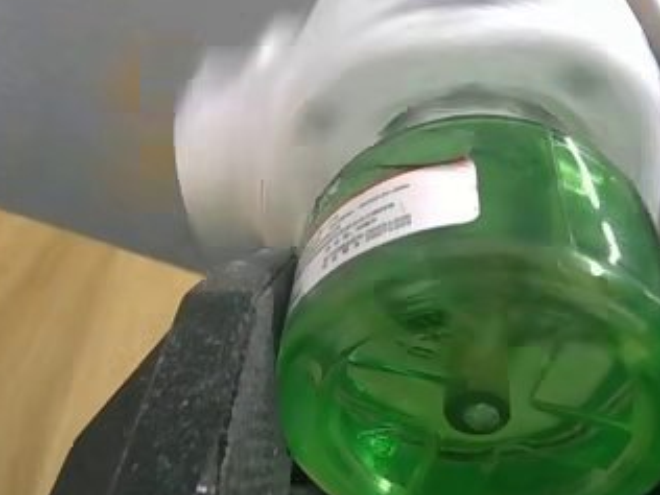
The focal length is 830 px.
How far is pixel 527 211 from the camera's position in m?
0.077

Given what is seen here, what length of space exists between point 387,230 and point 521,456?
0.029 meters

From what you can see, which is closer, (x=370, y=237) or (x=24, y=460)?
(x=370, y=237)

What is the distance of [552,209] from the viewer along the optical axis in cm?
7.8

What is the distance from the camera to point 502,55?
0.341 feet

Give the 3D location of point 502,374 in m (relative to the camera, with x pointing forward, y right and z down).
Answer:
(0.080, 0.017, 0.012)

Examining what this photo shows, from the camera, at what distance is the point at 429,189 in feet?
0.269

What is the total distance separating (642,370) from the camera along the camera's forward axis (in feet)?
0.250

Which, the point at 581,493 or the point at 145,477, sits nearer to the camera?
the point at 145,477

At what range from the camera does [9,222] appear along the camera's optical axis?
22.98 inches

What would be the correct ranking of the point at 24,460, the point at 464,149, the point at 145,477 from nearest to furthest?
the point at 145,477 → the point at 464,149 → the point at 24,460

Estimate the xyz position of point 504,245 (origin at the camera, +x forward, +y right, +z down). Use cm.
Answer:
(7.4, 1.6, 0.0)

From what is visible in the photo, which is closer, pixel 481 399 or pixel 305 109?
pixel 481 399

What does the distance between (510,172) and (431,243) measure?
14 millimetres

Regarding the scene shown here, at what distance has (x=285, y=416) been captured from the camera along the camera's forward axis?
0.086m

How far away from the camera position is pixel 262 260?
0.094 metres

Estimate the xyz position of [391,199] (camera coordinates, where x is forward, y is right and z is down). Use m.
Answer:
(0.083, 0.006, -0.005)

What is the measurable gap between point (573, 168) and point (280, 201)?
4.7 cm

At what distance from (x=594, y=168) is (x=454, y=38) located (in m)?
0.028

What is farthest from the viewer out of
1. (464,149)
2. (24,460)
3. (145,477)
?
(24,460)

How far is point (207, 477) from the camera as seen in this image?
0.206 feet

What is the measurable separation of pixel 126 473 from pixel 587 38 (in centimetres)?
7.7
